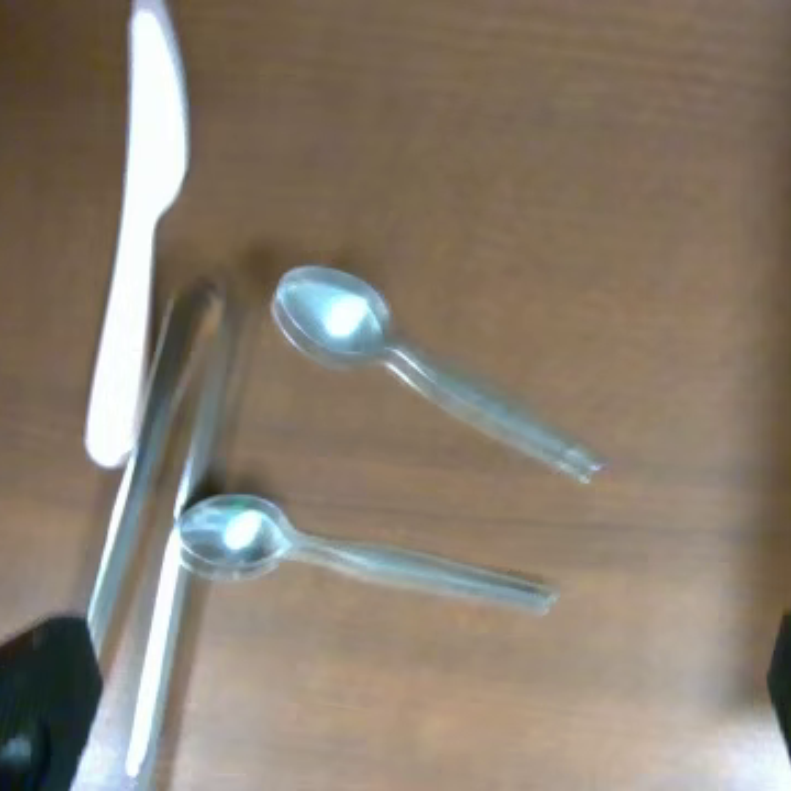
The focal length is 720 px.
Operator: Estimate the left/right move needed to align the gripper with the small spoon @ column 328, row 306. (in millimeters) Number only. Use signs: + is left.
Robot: 42
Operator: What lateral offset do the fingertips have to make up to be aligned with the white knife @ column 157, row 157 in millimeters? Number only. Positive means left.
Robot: 111
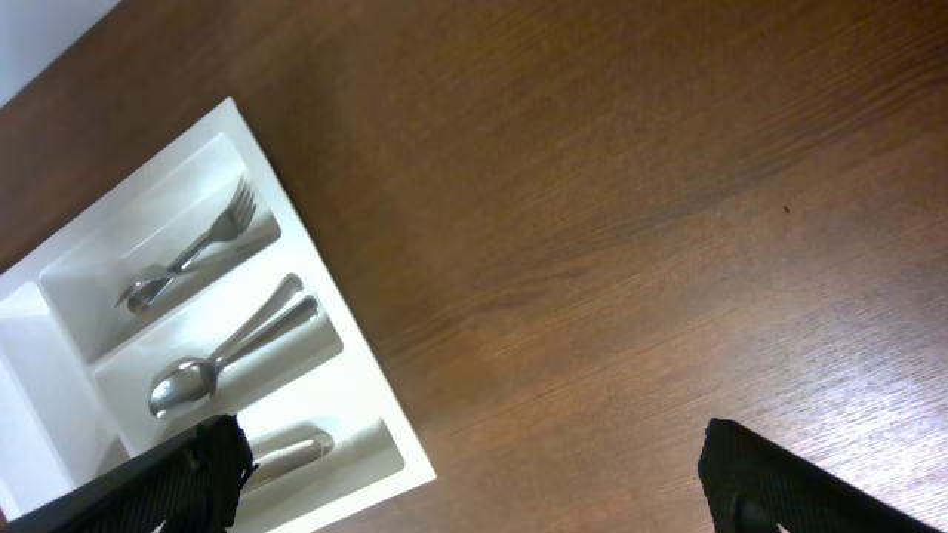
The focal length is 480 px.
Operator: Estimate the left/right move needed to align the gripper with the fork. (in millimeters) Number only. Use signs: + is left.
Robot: 215
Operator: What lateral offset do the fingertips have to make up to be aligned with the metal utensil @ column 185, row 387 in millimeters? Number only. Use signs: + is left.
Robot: 264
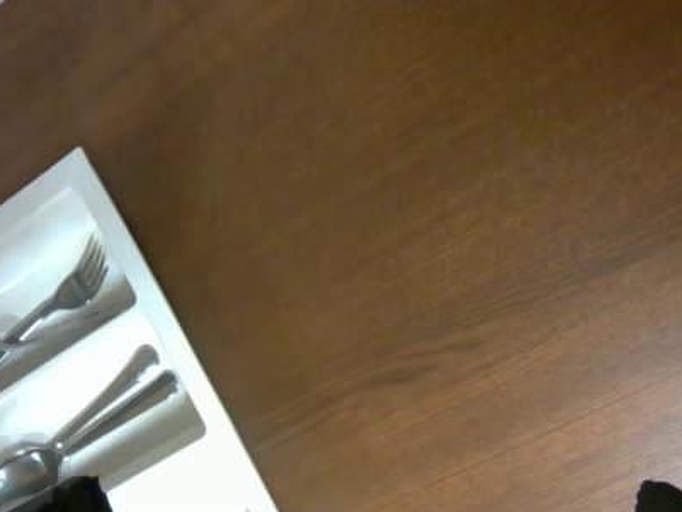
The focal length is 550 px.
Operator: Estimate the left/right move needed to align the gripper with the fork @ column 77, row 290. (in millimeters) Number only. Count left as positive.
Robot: 229
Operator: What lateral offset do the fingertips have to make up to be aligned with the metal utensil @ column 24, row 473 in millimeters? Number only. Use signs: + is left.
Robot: 273
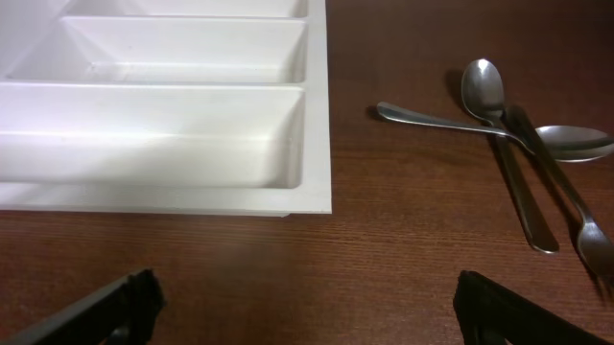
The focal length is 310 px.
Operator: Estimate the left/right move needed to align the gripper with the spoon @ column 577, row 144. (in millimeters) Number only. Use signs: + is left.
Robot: -237
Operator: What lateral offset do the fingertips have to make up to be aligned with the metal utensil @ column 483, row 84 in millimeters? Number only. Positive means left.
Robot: -165
